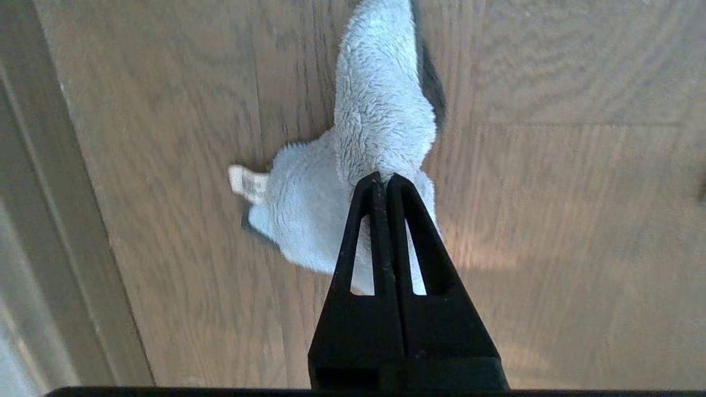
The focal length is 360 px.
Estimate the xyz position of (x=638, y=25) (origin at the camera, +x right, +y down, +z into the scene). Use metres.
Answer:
(0.145, -0.091, 0.179)

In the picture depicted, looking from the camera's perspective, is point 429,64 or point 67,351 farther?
point 67,351

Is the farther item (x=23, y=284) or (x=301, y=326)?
(x=301, y=326)

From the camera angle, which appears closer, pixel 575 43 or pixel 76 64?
pixel 575 43

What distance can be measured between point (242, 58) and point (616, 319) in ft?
1.032

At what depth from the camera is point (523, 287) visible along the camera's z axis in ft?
0.833

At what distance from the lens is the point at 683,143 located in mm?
206

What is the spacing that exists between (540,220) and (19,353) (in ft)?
1.017

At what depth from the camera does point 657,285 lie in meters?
0.250

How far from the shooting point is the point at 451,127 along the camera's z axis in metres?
0.205

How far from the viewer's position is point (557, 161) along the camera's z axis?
213mm

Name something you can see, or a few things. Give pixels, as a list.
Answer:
- cloth (380, 110)

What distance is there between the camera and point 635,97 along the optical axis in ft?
0.641

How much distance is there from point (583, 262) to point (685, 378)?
0.155 metres

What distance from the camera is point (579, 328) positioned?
10.58 inches

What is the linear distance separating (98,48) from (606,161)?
307mm

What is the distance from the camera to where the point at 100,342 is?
245 millimetres

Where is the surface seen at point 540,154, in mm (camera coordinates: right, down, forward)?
(111, -31, 211)
